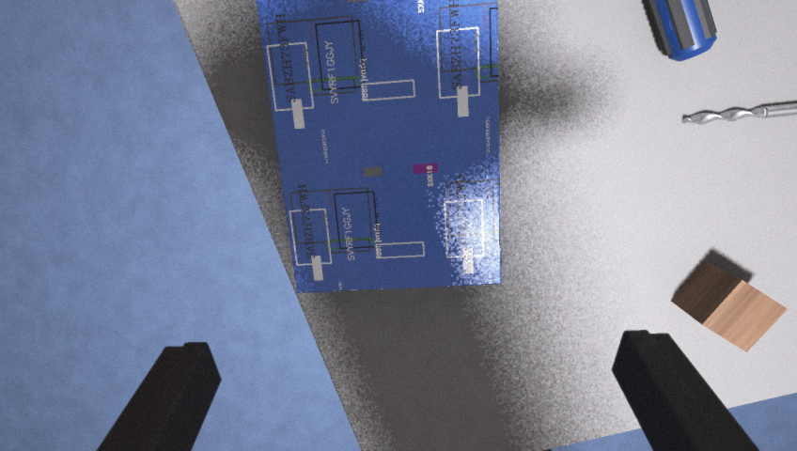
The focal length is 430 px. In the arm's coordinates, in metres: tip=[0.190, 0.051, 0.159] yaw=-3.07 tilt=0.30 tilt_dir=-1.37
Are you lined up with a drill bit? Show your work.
Drill bit: at (742, 114)
Going straight down, the gripper lands at: (419, 223)
Offset right in the picture: about 0.150 m
Offset up in the picture: about 0.043 m
Picture right, in the arm's axes = (cos(yaw), sin(yaw)) = (cos(-3.07), sin(-3.07)) = (-0.997, -0.072)
Picture up, in the arm's axes = (-sin(yaw), cos(yaw)) = (0.072, -0.997)
Move = offset right * picture right + offset up * picture up = 0.150 * (-0.997, -0.072) + 0.043 * (0.072, -0.997) = (-0.146, -0.054) m
New position = tip + move = (0.190, 0.051) + (-0.146, -0.054) = (0.044, -0.003) m
Length of the move = sqrt((-0.146)^2 + (-0.054)^2) = 0.156 m
Lined up (within 0.02 m)? 0.156 >= 0.02, so no
